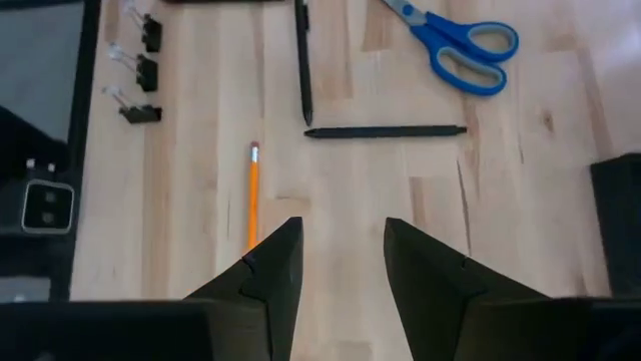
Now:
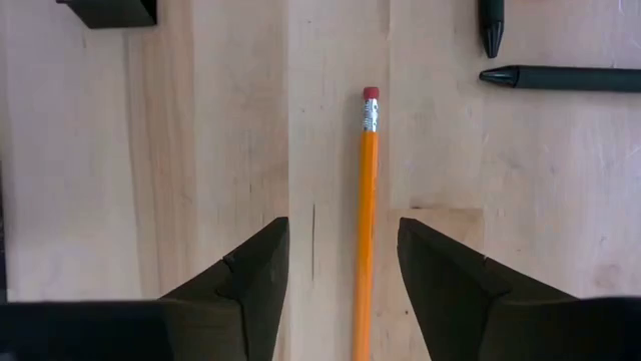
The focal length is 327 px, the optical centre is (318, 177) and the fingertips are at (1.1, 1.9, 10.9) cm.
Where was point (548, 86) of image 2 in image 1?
[335, 136]
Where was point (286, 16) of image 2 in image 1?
[218, 113]
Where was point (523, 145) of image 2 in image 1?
[328, 165]
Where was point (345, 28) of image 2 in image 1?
[244, 116]
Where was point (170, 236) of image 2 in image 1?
[159, 218]
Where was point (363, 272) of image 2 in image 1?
[251, 235]
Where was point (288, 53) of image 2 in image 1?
[218, 129]
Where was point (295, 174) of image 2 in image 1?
[220, 184]
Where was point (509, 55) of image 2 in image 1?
[317, 124]
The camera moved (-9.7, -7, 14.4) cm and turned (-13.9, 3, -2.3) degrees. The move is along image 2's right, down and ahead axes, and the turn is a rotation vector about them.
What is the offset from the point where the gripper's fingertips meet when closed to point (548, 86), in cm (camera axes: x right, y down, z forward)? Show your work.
Same point in image 1: (335, 136)
Lens distortion: small
With the camera's turn undone = (335, 136) rotated by (13.9, -3, 2.3) degrees = (322, 52)
Disparity in x = 322 - 548 = -226 px
Pixels from centre = 322 - 318 = 4 px
Depth = (focal length · move right - pixels from centre · move ahead) / disparity = (327 · (-9.7) - 4 · 14.4) / (-226) = (-3171.9 - 57.6) / (-226) = -3229.5 / (-226) = 14.3 cm
Right of the camera = (x - centre x) · depth / focal length = (548 - 318) · 14.3 / 327 = 10.1 cm
Down from the camera = (y - centre y) · depth / focal length = (86 - 177) · 14.3 / 327 = -4.0 cm
Offset = (right, down, depth) - fingertips = (10.1, -4.0, 14.3) - (1.1, 1.9, 10.9) = (9.0, -5.9, 3.4) cm
Between the fingers? no
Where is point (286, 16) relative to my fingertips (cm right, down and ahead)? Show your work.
Same point in image 1: (218, 113)
Lens distortion: small
With the camera's turn undone = (218, 113) rotated by (13.9, -3, 2.3) degrees = (194, 18)
Disparity in x = 194 - 286 = -92 px
Pixels from centre = 194 - 318 = -124 px
Depth = (focal length · move right - pixels from centre · move ahead) / disparity = (327 · (-9.7) - (-124) · 14.4) / (-92) = (-3171.9 - (-1785.6)) / (-92) = -1386.3 / (-92) = 15.1 cm
Right of the camera = (x - centre x) · depth / focal length = (286 - 318) · 15.1 / 327 = -1.5 cm
Down from the camera = (y - centre y) · depth / focal length = (16 - 177) · 15.1 / 327 = -7.4 cm
Offset = (right, down, depth) - fingertips = (-1.5, -7.4, 15.1) - (1.1, 1.9, 10.9) = (-2.6, -9.3, 4.2) cm
Between the fingers? no
